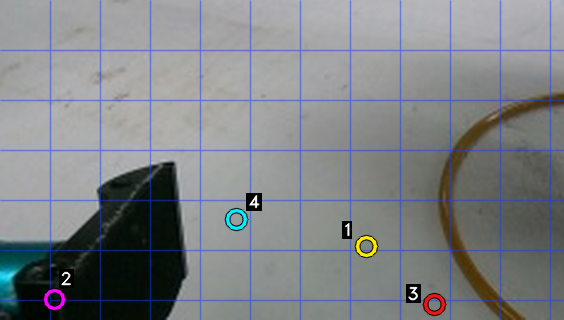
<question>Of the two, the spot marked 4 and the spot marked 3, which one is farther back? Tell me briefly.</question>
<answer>The spot marked 4, I'd say.</answer>
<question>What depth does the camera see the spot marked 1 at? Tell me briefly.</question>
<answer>About 197 millimeters from the camera.</answer>
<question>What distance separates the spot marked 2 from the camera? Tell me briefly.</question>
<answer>Estimated at 66 millimeters.</answer>
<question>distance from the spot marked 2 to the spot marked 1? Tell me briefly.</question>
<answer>I get 145 millimeters.</answer>
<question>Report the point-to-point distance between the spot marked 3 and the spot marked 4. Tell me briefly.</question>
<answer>~87 millimeters</answer>
